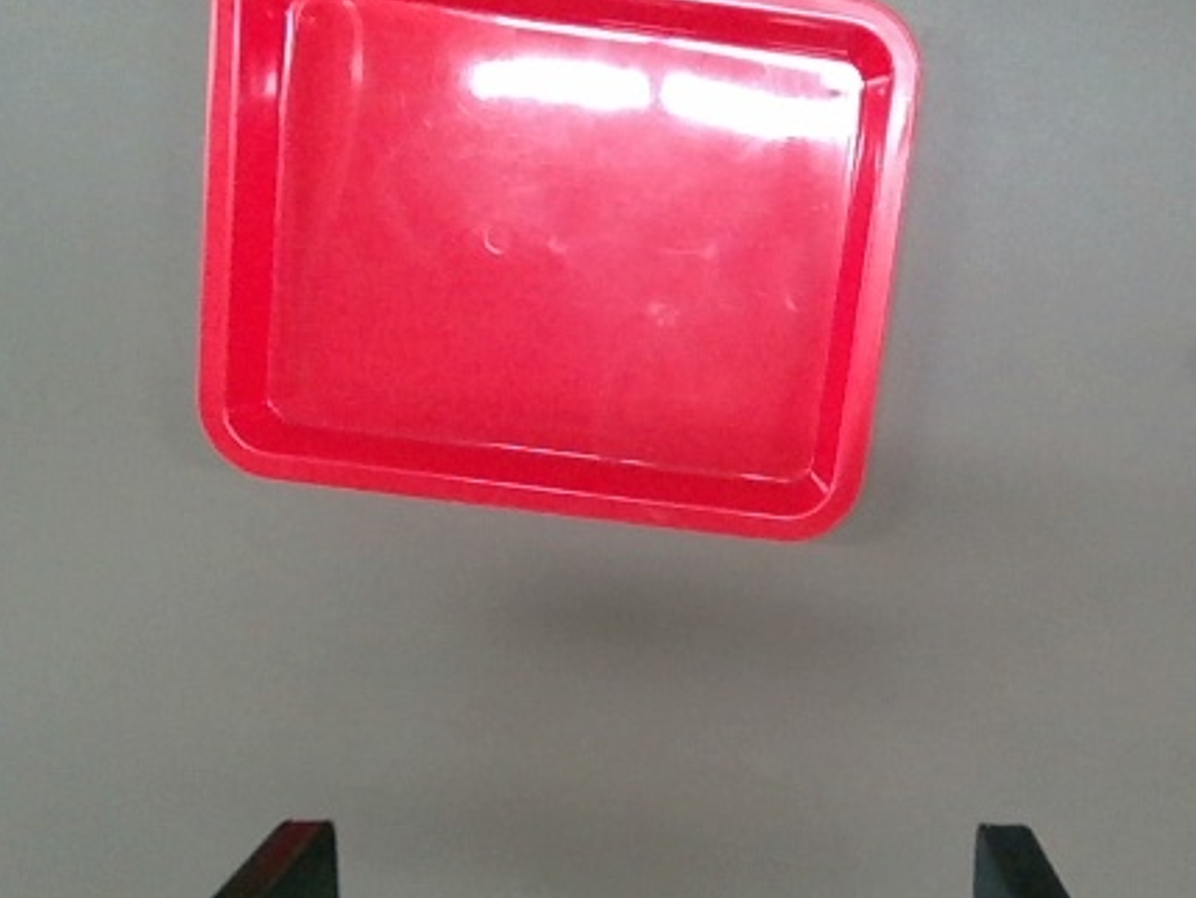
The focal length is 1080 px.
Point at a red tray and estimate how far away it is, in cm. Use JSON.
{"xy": [550, 218], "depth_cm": 54.4}
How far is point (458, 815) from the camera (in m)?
0.605
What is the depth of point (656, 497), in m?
0.549
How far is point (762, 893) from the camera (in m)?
0.614
